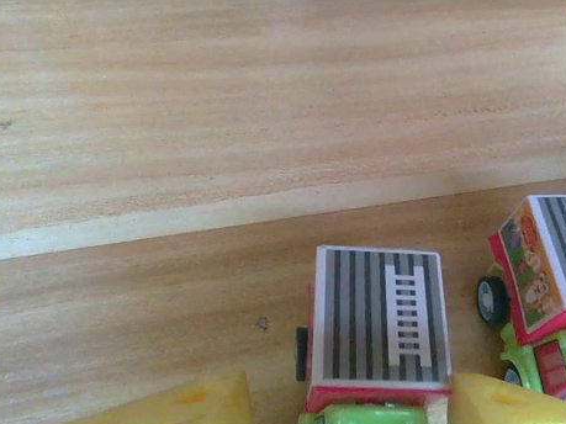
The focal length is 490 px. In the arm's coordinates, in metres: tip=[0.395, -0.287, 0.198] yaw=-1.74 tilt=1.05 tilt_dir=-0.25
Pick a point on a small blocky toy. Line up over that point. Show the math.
Small blocky toy: pixel (373, 348)
Spot straight below the gripper: (349, 396)
Error right in the picture ≈ 0.004 m
Error up in the picture ≈ 0.007 m
Picture right, in the arm's axes = (cos(yaw), sin(yaw)) = (cos(-1.74), sin(-1.74)) = (-0.168, -0.986)
Picture up, in the arm's axes = (-sin(yaw), cos(yaw)) = (0.986, -0.168)
Move = error right × picture right + error up × picture up = 0.004 × (-0.168, -0.986) + 0.007 × (0.986, -0.168) = (0.006, -0.005) m
Target = tip + move = (0.395, -0.287) + (0.006, -0.005) = (0.401, -0.292) m
Length of the move = √(0.006² + (-0.005)²) = 0.008 m
Lined up to begin with (within 0.02 m)? 0.008 < 0.02, so yes
